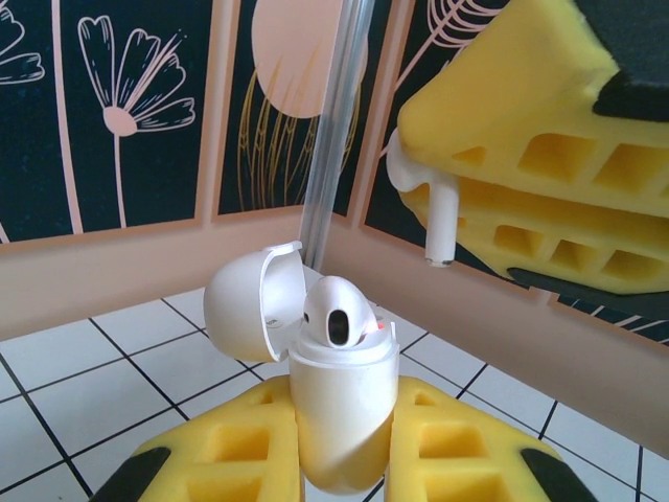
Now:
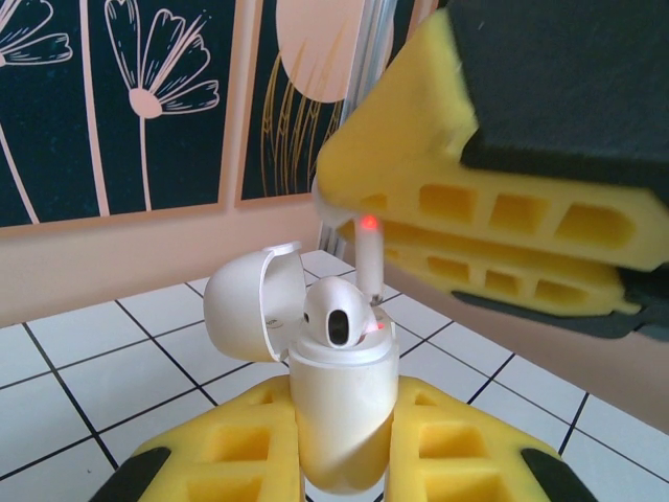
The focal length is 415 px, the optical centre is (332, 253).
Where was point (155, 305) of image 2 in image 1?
[130, 323]
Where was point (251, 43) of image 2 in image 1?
[227, 61]
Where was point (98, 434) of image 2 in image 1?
[70, 458]
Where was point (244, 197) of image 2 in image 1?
[220, 212]
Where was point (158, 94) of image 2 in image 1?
[133, 112]
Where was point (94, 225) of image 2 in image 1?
[67, 243]
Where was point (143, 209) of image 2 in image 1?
[118, 226]
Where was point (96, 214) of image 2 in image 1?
[69, 232]
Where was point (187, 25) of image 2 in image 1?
[162, 44]
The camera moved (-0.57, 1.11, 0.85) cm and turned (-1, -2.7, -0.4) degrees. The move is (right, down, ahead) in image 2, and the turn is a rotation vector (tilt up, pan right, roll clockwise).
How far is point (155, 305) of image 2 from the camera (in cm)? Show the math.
Match in image 1: (130, 323)
Lens distortion: small
Without the rotation = (130, 323) rotated by (1, 2.7, 0.4) degrees = (154, 313)
Parallax in y = 313 − 305 = 8 px, too small to triangulate
Depth ≈ 54.0 cm
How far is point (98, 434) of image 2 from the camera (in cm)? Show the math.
Match in image 1: (70, 458)
Lens distortion: small
Without the rotation = (70, 458) rotated by (1, 2.7, 0.4) degrees = (97, 442)
Parallax in y = 442 − 434 = 8 px, too small to triangulate
Depth ≈ 35.2 cm
